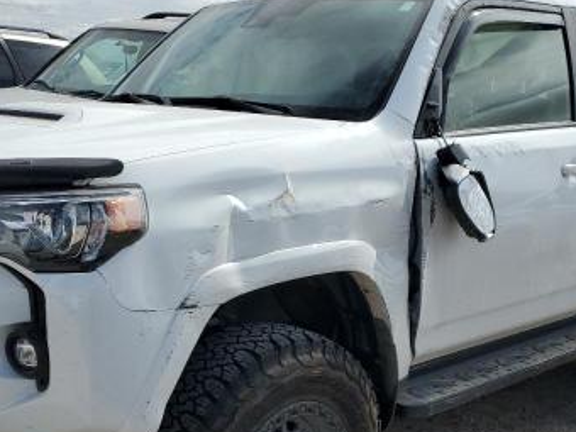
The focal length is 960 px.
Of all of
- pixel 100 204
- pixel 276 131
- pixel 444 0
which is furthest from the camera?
pixel 444 0

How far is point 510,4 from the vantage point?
12.6ft

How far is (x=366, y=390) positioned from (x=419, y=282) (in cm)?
43

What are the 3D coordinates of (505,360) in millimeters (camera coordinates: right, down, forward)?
(864, 572, 3789)

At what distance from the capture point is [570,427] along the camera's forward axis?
4553 millimetres

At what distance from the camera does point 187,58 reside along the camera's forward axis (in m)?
4.03

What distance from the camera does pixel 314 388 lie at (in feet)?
9.15

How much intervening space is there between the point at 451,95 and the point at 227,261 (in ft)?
4.25

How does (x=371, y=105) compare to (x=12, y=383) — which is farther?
(x=371, y=105)

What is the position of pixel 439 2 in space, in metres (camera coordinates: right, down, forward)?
(0.55, -0.78, 3.55)

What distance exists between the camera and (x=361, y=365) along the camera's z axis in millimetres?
3121

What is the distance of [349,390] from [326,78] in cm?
116

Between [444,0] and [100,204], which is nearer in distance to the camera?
[100,204]

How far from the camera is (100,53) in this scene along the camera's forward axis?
789 centimetres

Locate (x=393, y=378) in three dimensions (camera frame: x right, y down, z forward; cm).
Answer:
(35, 54, 318)

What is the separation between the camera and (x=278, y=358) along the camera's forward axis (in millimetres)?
2686

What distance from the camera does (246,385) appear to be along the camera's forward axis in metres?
2.60

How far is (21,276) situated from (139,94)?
1698mm

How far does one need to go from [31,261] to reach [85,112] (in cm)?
111

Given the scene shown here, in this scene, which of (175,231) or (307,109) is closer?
(175,231)

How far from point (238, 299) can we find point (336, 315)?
39 cm

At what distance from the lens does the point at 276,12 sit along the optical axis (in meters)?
3.95

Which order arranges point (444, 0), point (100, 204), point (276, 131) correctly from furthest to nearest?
point (444, 0) > point (276, 131) > point (100, 204)
